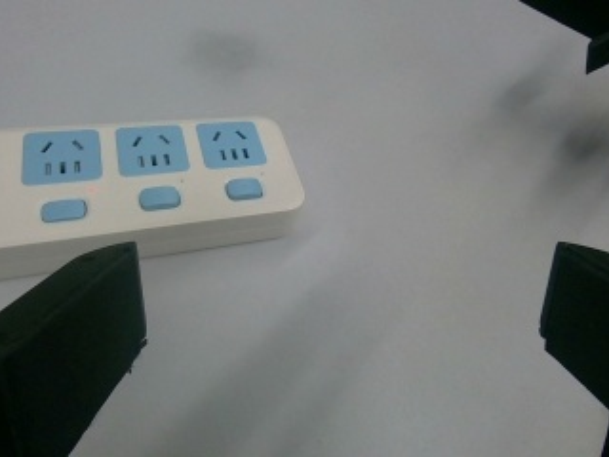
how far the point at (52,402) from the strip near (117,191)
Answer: roughly 15.2 cm
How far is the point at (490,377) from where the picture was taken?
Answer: roughly 21.9 cm
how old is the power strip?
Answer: Can't tell from the photo.
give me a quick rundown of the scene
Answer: A white power strip with blue socket faces and blue switches lies on a plain, light grey surface, running off the left edge. Dark gripper parts show at the lower left and right edges, with another dark shape in the top right corner. There are soft shadows on the surface.
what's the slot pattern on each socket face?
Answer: Each face has two slanted slots on top and a row of three upright slots below.
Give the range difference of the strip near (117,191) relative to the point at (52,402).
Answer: roughly 13.6 cm
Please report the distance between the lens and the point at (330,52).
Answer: roughly 35.4 cm
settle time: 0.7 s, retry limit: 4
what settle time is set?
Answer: 0.7 s
